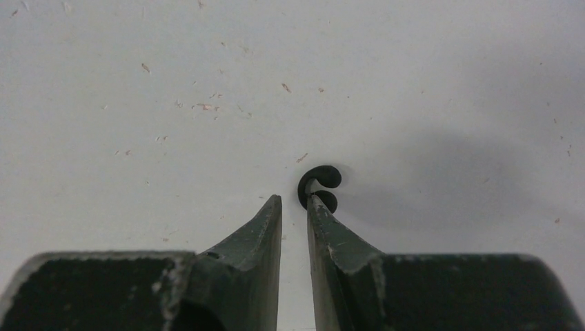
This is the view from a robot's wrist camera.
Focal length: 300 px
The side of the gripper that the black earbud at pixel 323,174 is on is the right.
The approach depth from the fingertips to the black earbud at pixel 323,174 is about 1.9 cm.
